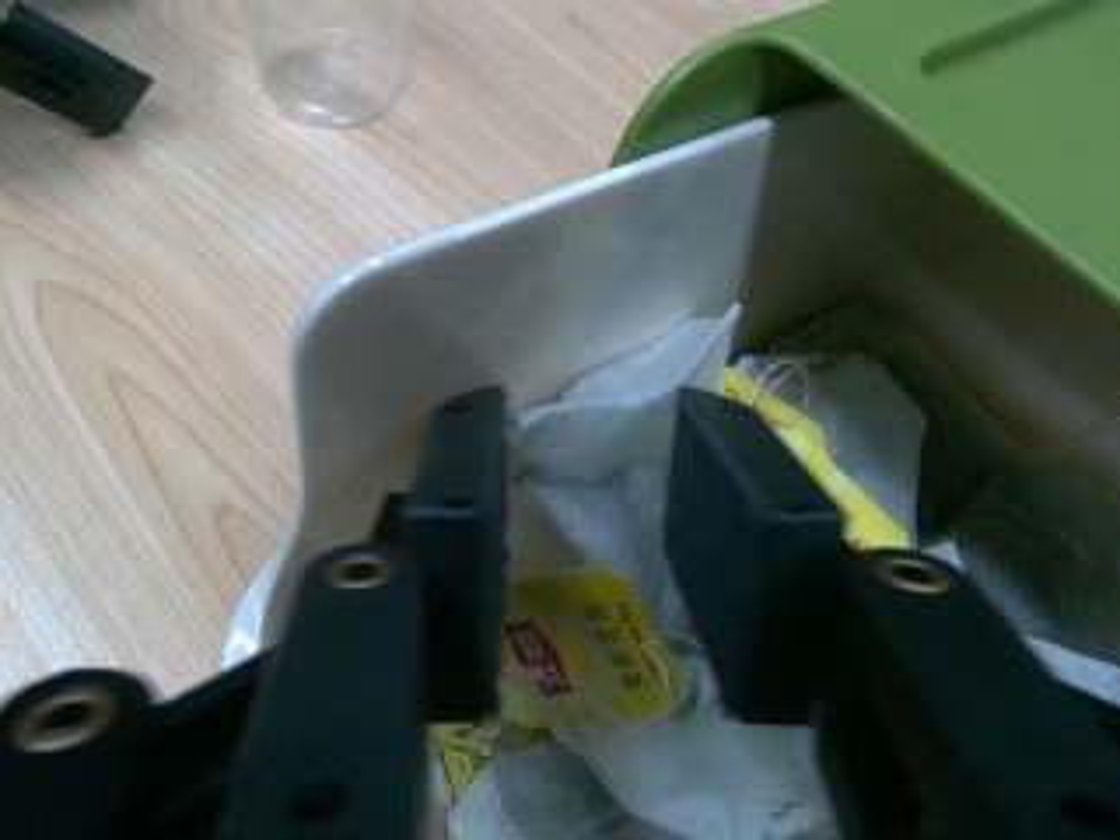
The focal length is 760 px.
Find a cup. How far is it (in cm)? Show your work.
Pixel: (327, 43)
Endpoints: (260, 63), (404, 63)
Apparent span = 404 - 260 = 144 px
Physical span ≈ 4.6 cm
Distance = focal length * physical span / apparent span = 760 * 4.6 / 144 = 24.3 cm
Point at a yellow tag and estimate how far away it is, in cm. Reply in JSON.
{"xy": [589, 663], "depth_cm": 11.1}
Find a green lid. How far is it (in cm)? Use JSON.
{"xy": [1072, 103], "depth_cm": 8.8}
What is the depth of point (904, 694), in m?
0.058
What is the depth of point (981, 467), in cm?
13.9
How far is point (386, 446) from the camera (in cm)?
8.5
